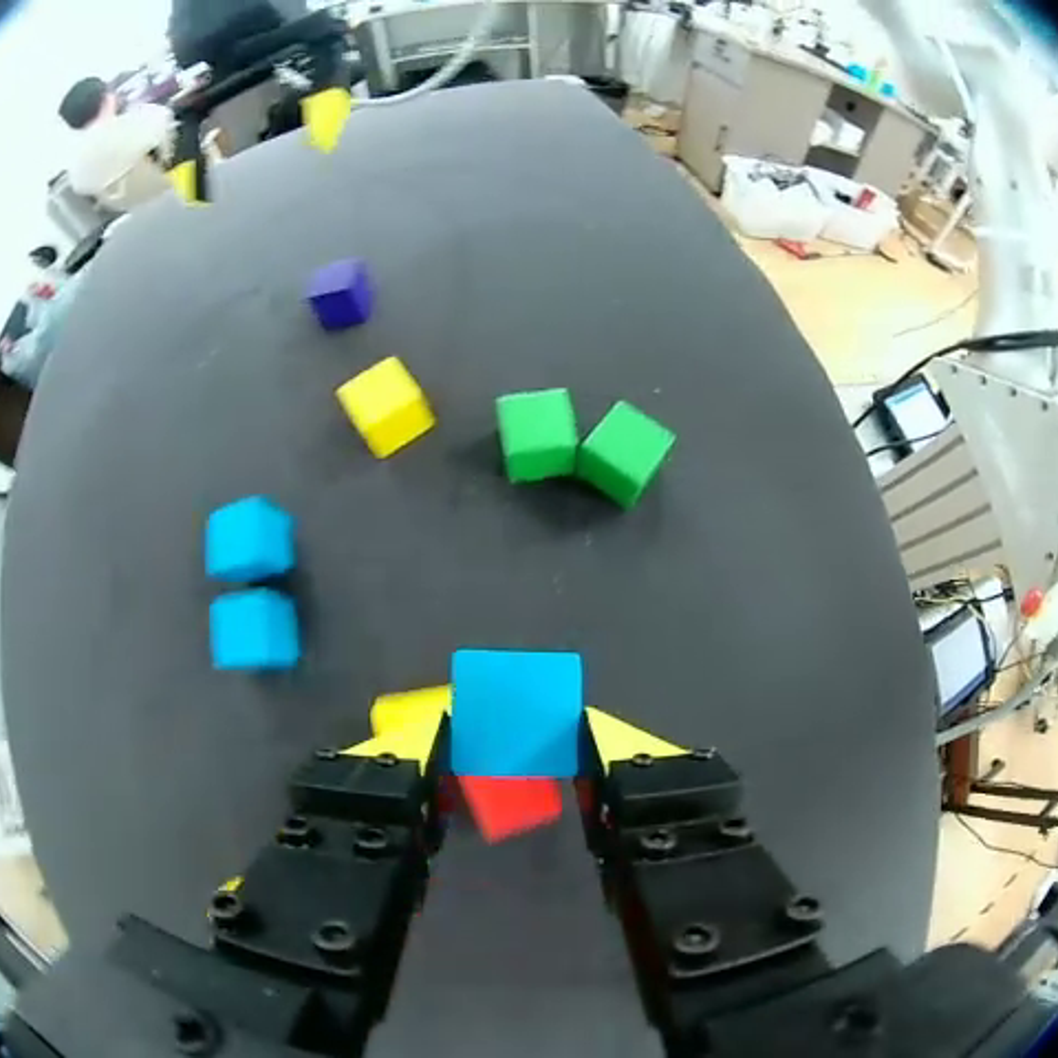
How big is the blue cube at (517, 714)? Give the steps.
True span ≈ 2.9 cm
Opposite edges: (452, 714), (580, 714)
Span in the image = 580 − 452 = 128 px
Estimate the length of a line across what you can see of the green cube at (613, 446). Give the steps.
True span ≈ 3.1 cm
Opposite edges: (592, 432), (653, 472)
Span in the image = √((653 − 592)² + (472 − 432)²) = 73 px
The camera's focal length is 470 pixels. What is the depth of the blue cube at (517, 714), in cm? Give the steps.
Distance from the camera = focal length × true span ÷ span in the image = 470 × 2.9 ÷ 128 = 10.6 cm
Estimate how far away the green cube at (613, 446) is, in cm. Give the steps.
Distance from the camera = focal length × true span ÷ span in the image = 470 × 3.1 ÷ 73 = 20.0 cm
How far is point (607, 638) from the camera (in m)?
0.199
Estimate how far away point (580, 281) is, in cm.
25.6
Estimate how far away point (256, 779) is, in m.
0.183
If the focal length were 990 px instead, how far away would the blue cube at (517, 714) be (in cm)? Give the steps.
Distance from the camera = focal length × true span ÷ span in the image = 990 × 2.9 ÷ 128 = 22.4 cm
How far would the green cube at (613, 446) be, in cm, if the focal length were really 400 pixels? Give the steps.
Distance from the camera = focal length × true span ÷ span in the image = 400 × 3.1 ÷ 73 = 17.0 cm
